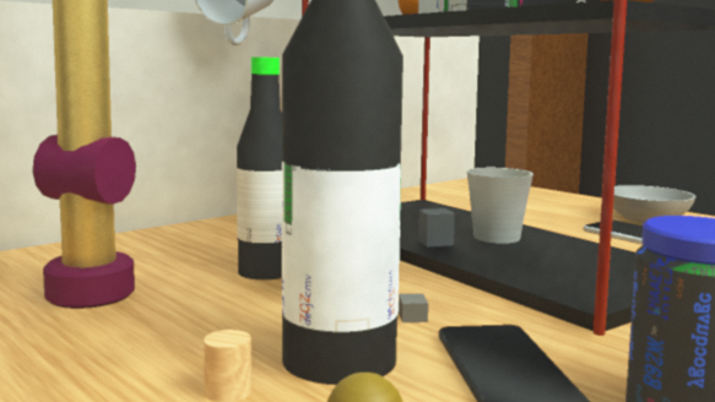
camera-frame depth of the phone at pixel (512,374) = 0.517m.
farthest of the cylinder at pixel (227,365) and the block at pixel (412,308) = The block.
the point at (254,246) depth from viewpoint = 0.745m.
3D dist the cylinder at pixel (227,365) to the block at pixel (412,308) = 0.204m.
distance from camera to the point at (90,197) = 0.650m.
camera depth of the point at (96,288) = 0.656m.
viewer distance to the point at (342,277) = 0.499m.
